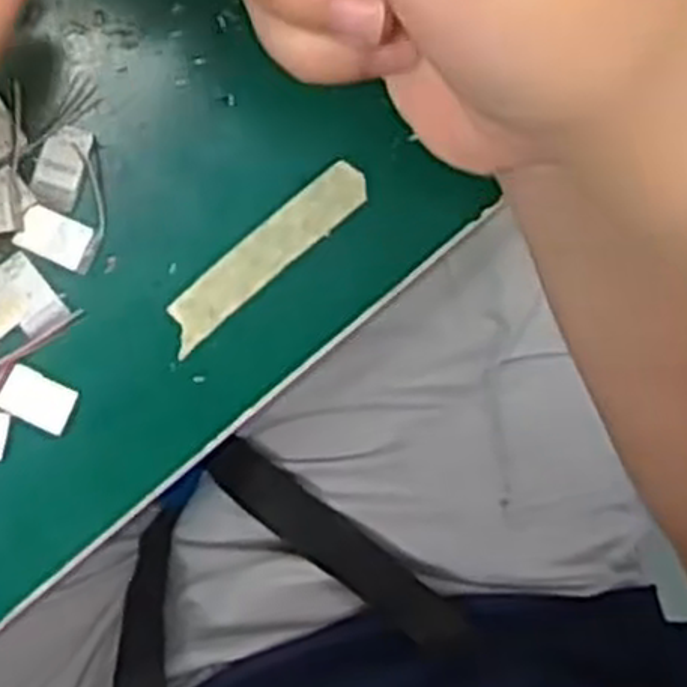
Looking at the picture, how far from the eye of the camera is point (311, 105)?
11.14 inches

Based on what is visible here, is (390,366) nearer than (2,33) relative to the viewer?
No

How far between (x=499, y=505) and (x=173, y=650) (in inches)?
6.03

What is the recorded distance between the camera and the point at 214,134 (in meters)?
0.279

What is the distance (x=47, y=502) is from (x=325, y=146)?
0.374 feet

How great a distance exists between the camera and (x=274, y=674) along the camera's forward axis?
1.520 feet

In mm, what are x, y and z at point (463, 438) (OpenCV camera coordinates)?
(52, 41, 493)

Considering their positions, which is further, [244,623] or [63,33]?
[244,623]

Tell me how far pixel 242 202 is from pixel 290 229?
14 mm

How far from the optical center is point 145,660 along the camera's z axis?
468mm

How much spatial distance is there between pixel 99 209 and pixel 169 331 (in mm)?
35

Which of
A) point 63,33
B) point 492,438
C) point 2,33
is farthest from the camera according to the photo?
point 492,438

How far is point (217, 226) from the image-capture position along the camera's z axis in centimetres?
28.2

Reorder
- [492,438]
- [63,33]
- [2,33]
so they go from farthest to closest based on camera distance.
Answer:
[492,438] → [63,33] → [2,33]

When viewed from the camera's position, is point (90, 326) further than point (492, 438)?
No

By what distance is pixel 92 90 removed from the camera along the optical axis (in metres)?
0.270

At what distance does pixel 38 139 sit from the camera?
265 millimetres

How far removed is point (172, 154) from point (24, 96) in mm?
39

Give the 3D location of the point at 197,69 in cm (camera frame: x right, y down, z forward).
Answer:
(-3.7, -6.9, 27.6)

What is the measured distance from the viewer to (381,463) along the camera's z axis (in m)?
0.503

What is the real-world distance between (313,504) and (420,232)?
0.237 metres

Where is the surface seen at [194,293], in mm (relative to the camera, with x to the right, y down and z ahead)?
(-38, -13, 282)

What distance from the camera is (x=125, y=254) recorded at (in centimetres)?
27.6
